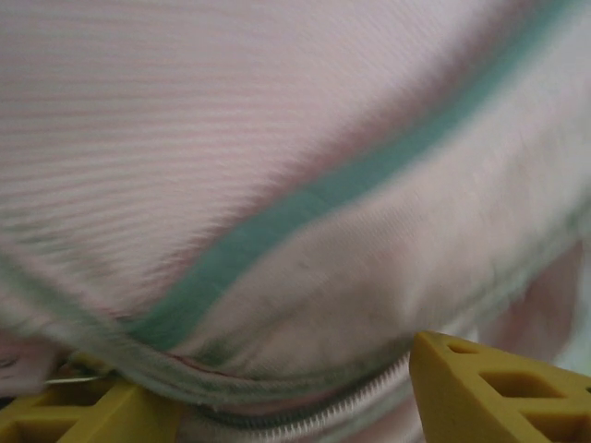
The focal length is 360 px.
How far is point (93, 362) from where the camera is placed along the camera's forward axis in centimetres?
7.0

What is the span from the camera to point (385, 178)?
81 millimetres

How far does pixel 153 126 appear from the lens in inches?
2.51

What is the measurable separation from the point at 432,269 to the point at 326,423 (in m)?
0.047

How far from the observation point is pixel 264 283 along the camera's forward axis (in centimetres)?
7.3

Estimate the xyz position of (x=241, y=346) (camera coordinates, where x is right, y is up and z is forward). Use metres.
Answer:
(-0.010, -0.026, 0.074)

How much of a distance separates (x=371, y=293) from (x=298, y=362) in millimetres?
23

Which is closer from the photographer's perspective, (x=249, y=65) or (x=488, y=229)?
(x=249, y=65)

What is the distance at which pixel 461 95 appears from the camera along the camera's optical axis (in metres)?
0.088

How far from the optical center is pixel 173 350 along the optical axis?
69 millimetres

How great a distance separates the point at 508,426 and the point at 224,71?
75 millimetres

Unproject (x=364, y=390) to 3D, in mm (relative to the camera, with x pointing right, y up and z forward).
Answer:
(19, -44, 93)

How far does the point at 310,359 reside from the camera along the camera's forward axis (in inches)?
3.23

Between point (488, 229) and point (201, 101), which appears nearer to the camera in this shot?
point (201, 101)

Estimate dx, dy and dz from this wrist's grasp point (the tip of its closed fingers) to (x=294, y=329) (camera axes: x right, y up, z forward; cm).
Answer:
(-0.2, 1.1, -1.4)

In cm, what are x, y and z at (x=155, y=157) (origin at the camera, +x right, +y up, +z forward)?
(-2.4, 1.1, 6.4)

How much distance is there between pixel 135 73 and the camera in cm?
6.1

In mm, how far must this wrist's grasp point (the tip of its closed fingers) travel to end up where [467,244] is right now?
53

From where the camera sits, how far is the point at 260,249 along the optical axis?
7.2 cm

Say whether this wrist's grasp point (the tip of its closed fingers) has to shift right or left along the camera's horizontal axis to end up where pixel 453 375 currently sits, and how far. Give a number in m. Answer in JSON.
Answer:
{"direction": "right", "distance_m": 0.030}

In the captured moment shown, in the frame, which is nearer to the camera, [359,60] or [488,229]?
[359,60]

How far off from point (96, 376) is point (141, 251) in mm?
30

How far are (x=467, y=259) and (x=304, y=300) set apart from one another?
4.9 cm

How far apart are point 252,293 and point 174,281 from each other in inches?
0.59
